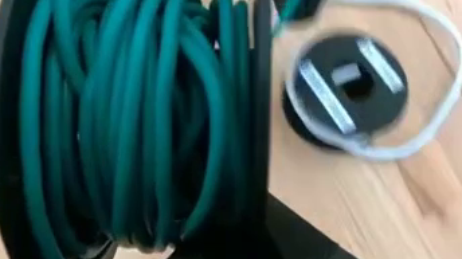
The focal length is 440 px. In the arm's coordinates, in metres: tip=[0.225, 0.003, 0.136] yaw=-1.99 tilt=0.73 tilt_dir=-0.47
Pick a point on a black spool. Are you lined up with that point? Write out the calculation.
Black spool: at (6, 109)
Where the gripper would land if lowered vertically: (248, 205)
Error right in the image ≈ -0.048 m
Error up in the image ≈ 0.009 m
Image right, in the arm's axes = (cos(yaw), sin(yaw)) = (cos(-1.99), sin(-1.99)) = (-0.407, -0.913)
Image up, in the arm's axes = (-sin(yaw), cos(yaw)) = (0.913, -0.407)
Move = error right × image right + error up × image up = -0.048 × (-0.407, -0.913) + 0.009 × (0.913, -0.407) = (0.028, 0.040) m
Goal = tip + move = (0.225, 0.003) + (0.028, 0.040) = (0.253, 0.043) m
Distance to move = √(0.028² + 0.040²) = 0.049 m
Lined up (within 0.02 m)? 0.049 ≥ 0.02, so no
